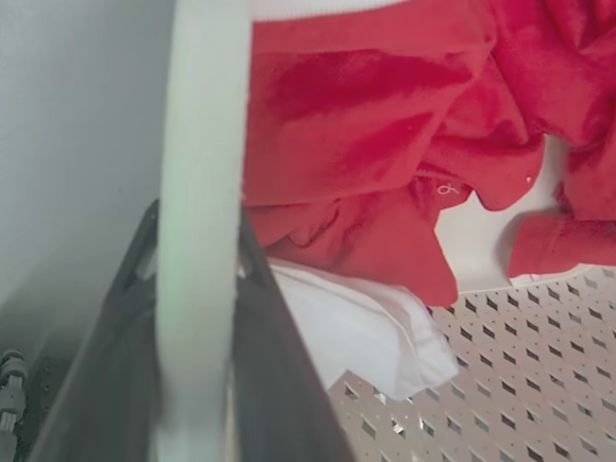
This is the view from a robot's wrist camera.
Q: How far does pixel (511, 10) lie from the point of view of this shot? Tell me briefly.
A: Maybe 26.0 cm.
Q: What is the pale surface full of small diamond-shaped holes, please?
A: A perforated basket or bin
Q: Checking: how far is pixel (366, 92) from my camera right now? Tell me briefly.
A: Estimated at 18.5 cm.
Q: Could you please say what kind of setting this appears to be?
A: Inside a container holding laundry
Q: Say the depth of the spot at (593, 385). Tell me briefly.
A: The camera is 30.1 cm from the spot at (593, 385).
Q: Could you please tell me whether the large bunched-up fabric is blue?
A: No, it's red.
